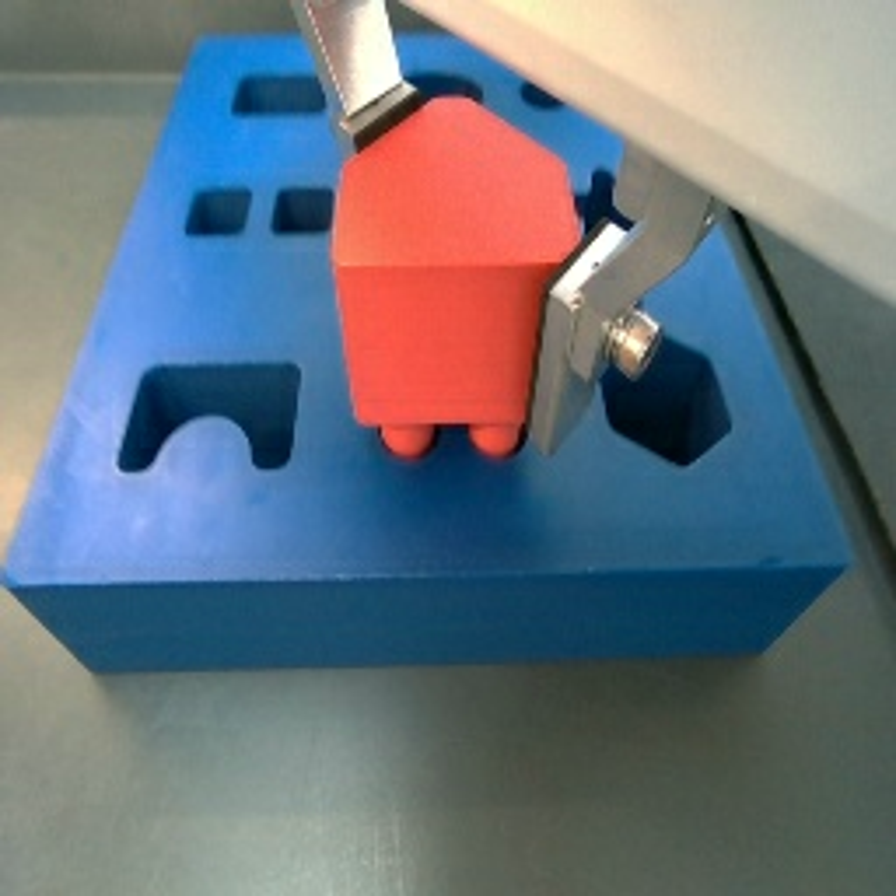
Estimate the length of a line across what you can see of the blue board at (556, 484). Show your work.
Physical span ≈ 23.2 cm
Opposite edges: (96, 318), (827, 582)
Apparent span = √((827 - 96)² + (582 - 318)²) = 777 px
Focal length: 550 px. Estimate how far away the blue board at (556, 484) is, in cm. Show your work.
Depth = focal length · physical span / apparent span = 550 · 23.2 / 777 = 16.4 cm
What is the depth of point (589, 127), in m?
0.241
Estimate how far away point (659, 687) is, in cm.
17.9
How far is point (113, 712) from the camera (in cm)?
17.1
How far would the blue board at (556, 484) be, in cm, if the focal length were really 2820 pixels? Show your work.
Depth = focal length · physical span / apparent span = 2820 · 23.2 / 777 = 84.2 cm
